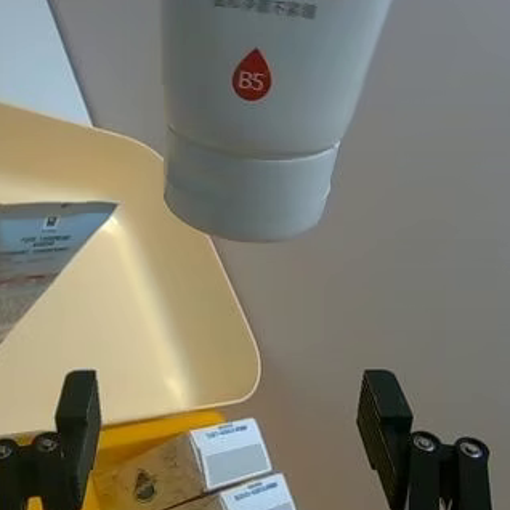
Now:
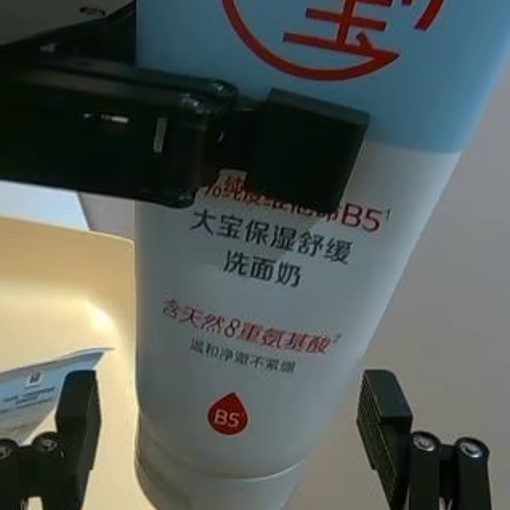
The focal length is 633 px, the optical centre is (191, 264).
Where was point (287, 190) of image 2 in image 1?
moved
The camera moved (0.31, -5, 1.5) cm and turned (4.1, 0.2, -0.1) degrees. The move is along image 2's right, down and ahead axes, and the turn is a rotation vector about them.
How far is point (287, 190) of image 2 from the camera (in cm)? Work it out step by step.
Same point in image 1: it moved, so can't triangulate
Depth ~ 10.3 cm
